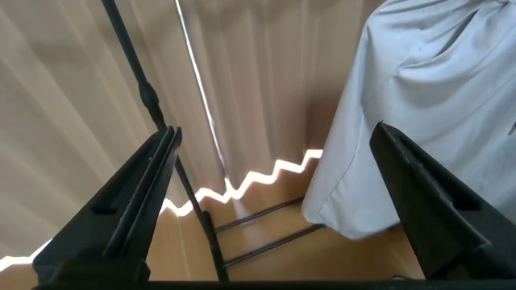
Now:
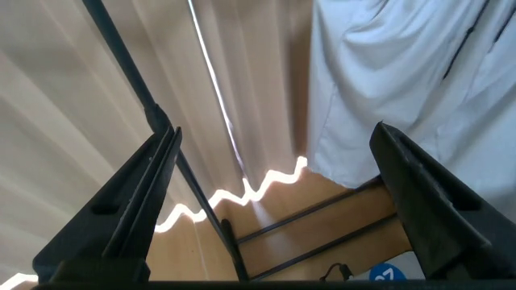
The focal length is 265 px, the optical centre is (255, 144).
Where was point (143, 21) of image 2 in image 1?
[142, 27]
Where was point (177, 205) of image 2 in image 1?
[164, 200]
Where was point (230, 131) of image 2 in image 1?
[212, 127]
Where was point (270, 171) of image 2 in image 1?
[250, 172]
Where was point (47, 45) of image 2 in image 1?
[63, 42]
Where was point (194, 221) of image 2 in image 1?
[177, 215]
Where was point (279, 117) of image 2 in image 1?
[256, 117]
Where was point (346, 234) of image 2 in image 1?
[315, 225]
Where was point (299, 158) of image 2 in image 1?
[277, 161]
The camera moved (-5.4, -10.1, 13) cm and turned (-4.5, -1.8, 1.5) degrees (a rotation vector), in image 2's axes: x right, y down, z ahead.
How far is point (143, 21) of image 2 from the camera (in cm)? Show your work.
Same point in image 1: (142, 27)
Lens distortion: small
Without the rotation = (142, 27) rotated by (4.5, 1.8, -1.5) degrees = (144, 6)
Parallax in y = 6 - 21 = -15 px
Pixels from centre = 6 - 144 = -138 px
Depth = (focal length * move down - pixels from centre * move ahead) / parallax = (265 * (-10.1) - (-138) * 13) / (-15) = (-2676.5 - (-1794)) / (-15) = -882.5 / (-15) = 58.8 cm
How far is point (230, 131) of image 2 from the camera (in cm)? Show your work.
Same point in image 1: (212, 127)
Lens distortion: small
Without the rotation = (212, 127) rotated by (4.5, 1.8, -1.5) degrees = (219, 107)
Parallax in y = 107 - 131 = -24 px
Pixels from centre = 107 - 144 = -37 px
Depth = (focal length * move down - pixels from centre * move ahead) / parallax = (265 * (-10.1) - (-37) * 13) / (-24) = (-2676.5 - (-481)) / (-24) = -2195.5 / (-24) = 91.5 cm
